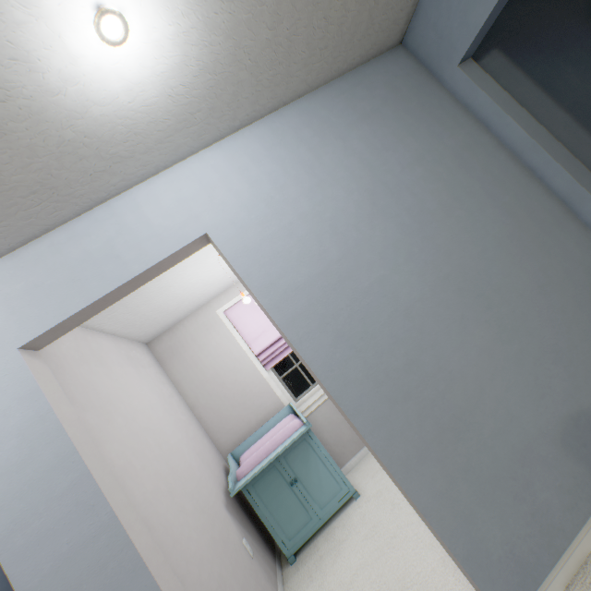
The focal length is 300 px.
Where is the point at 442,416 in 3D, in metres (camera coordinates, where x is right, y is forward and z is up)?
(0.65, 1.31, -0.54)

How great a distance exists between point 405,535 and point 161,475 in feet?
5.38

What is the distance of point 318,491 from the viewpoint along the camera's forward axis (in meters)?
2.69

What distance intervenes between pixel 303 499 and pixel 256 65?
10.4ft

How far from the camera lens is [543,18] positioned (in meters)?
2.10

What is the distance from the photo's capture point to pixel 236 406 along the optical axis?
3305mm

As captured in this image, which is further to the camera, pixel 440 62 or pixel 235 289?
pixel 235 289

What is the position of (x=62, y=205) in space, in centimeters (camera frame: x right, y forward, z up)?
(-100, 127, 39)

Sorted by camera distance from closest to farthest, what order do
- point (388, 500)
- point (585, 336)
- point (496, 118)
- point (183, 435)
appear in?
1. point (585, 336)
2. point (496, 118)
3. point (388, 500)
4. point (183, 435)

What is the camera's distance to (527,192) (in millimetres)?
1682

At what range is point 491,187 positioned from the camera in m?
1.66

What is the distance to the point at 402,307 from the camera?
4.66 feet

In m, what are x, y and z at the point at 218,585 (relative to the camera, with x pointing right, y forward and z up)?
(-0.42, 1.60, -1.57)

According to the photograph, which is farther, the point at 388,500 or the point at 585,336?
the point at 388,500

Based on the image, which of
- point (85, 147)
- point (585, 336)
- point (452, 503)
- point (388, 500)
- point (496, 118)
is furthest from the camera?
point (388, 500)

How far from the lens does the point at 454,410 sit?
4.34 feet

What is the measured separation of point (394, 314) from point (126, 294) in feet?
4.20

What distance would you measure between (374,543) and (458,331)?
1.73m

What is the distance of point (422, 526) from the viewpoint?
193cm

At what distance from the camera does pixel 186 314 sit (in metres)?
3.43

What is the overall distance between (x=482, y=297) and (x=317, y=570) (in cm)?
235

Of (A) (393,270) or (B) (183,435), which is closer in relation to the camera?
(A) (393,270)

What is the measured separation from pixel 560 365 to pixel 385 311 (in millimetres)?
890
